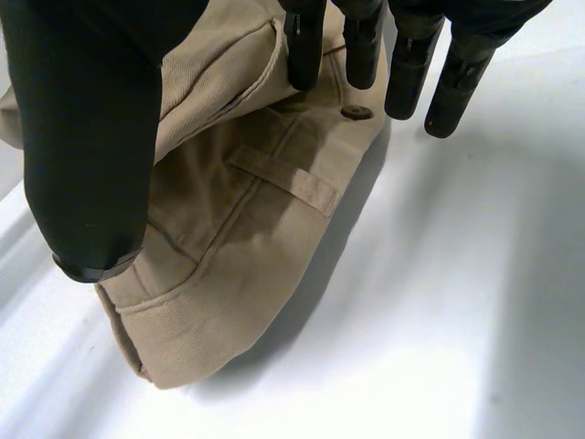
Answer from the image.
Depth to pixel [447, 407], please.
approximately 0.114 meters
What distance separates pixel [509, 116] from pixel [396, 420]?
approximately 0.148 meters
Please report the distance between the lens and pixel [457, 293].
approximately 0.134 meters
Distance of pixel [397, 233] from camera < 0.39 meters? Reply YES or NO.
YES
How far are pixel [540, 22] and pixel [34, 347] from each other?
approximately 0.372 meters
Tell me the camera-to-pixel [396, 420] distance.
approximately 0.119 meters
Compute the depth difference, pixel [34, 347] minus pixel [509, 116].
approximately 0.060 meters
